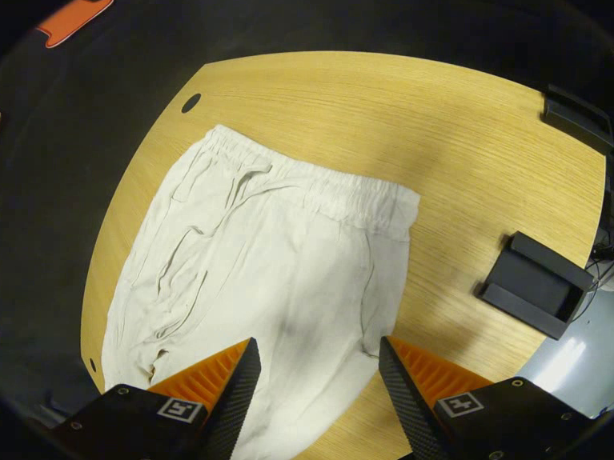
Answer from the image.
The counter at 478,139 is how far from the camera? About 16.6 cm.
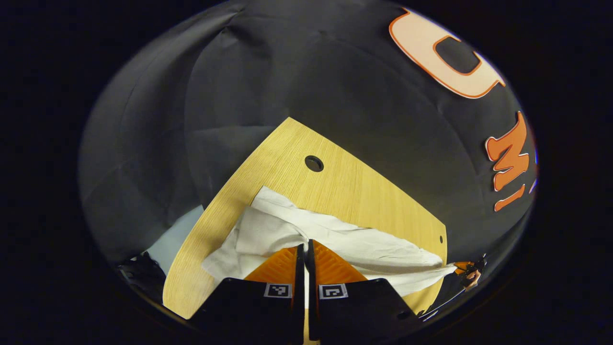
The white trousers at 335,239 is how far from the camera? About 29.0 cm.
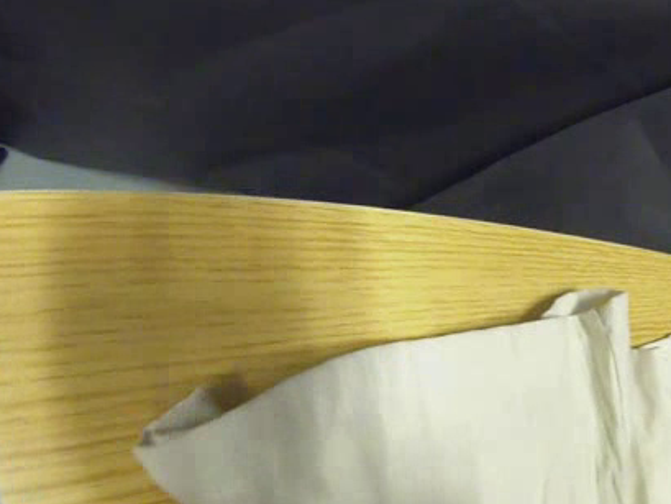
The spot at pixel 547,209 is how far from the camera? About 64.7 cm.
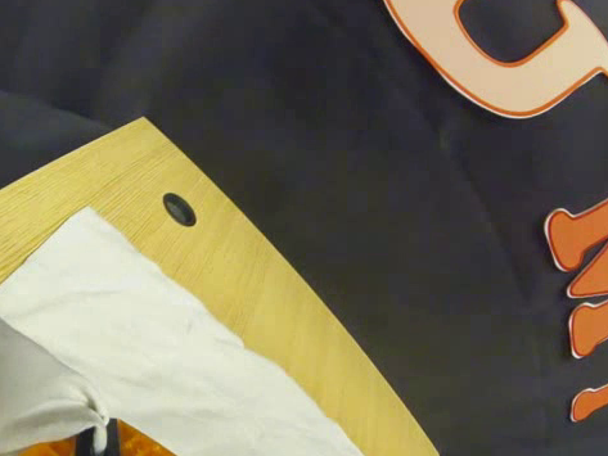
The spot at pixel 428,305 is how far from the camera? About 70.9 cm.
